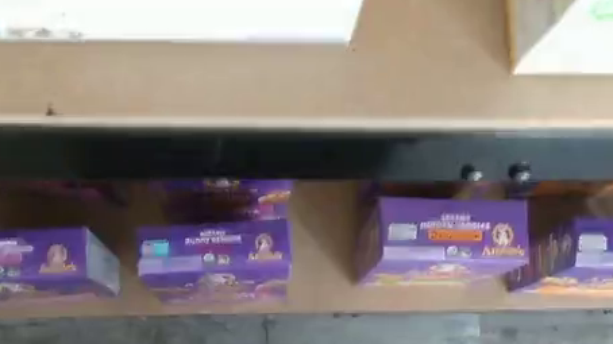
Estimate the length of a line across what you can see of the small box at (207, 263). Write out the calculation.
Real size ~ 13.7 cm
Edges: (138, 268), (290, 259)
Apparent size = sqrt((290 - 138)**2 + (268 - 259)**2) = 152 px
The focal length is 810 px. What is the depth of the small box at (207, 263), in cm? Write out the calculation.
Distance = focal length * real size / apparent size = 810 * 13.7 / 152 = 73.0 cm
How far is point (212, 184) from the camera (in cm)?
79.9
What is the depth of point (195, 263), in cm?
73.3
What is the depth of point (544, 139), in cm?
31.6
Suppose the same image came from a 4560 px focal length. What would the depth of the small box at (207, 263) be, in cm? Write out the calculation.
Distance = focal length * real size / apparent size = 4560 * 13.7 / 152 = 411.0 cm
